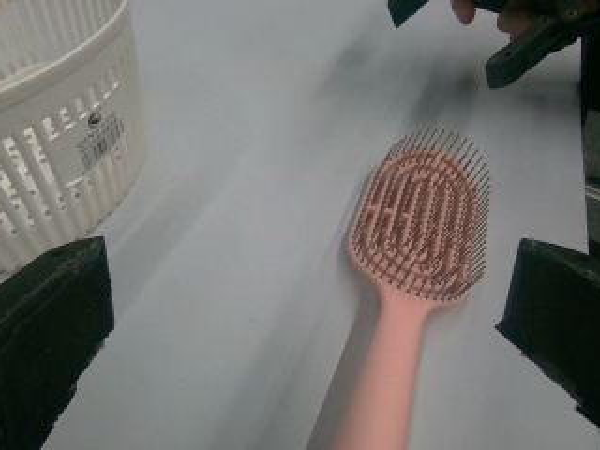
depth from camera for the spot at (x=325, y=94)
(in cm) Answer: Approx. 33.6 cm
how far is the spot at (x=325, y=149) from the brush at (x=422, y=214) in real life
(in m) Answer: Approx. 0.086 m
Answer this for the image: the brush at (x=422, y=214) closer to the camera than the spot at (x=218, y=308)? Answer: No
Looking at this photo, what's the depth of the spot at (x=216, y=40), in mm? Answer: Approx. 363 mm
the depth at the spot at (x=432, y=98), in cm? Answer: Approx. 35.5 cm
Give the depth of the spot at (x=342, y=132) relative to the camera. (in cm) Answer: Approx. 31.0 cm
